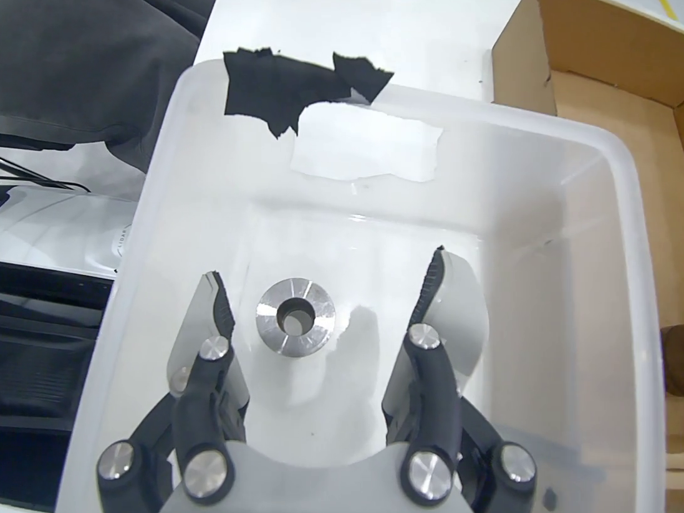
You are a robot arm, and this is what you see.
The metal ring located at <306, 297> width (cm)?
The physical width of the metal ring located at <306, 297> comes out to 3.8 cm.
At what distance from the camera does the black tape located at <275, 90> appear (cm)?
The black tape located at <275, 90> lies at roughly 12.5 cm from the camera.
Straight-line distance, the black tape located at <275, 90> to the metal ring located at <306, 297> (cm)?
Taking depth into account, the black tape located at <275, 90> and the metal ring located at <306, 297> are 9.3 cm apart.
